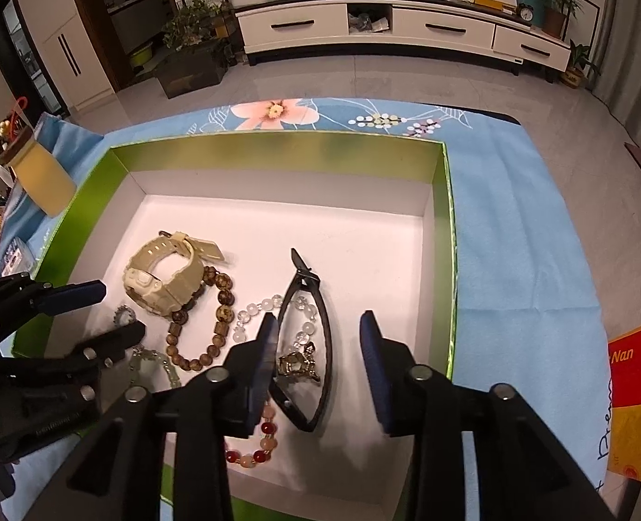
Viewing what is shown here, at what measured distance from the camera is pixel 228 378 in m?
0.069

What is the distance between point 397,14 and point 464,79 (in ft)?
1.633

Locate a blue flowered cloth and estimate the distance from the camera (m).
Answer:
(521,232), 0.194 m

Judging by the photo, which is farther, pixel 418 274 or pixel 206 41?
pixel 206 41

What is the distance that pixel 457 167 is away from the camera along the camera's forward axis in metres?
0.235

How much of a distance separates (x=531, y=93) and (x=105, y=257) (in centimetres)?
192.5

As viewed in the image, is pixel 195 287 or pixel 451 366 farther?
pixel 195 287

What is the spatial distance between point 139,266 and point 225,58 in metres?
1.714

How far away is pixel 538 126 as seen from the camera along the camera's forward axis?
942 mm

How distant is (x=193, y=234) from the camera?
22.3 centimetres

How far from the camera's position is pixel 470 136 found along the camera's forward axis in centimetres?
25.5

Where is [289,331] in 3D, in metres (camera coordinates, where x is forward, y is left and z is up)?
(0.176, 0.019, -0.045)

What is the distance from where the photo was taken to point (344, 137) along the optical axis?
0.509 ft

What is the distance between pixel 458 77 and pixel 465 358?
5.181 ft

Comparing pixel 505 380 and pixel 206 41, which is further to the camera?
pixel 206 41

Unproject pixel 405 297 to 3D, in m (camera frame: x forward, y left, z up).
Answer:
(0.178, -0.055, -0.024)

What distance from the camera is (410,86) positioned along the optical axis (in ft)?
3.678

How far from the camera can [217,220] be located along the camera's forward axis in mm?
225

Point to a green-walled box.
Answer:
(444, 242)
